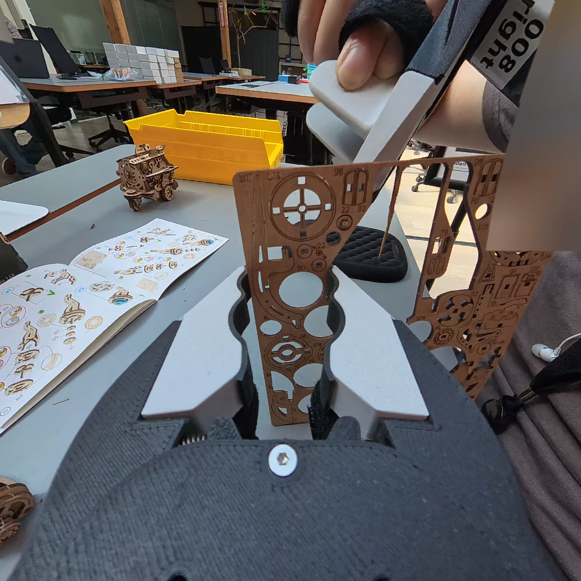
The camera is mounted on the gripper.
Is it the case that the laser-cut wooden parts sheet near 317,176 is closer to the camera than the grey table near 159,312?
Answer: yep
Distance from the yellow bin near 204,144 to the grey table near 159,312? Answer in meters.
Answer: 0.389
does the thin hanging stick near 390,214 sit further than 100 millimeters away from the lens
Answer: yep
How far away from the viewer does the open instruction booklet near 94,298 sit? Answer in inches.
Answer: 9.9
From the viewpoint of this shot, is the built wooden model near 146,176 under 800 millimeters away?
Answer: yep
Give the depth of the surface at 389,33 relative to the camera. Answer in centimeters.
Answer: 11.2
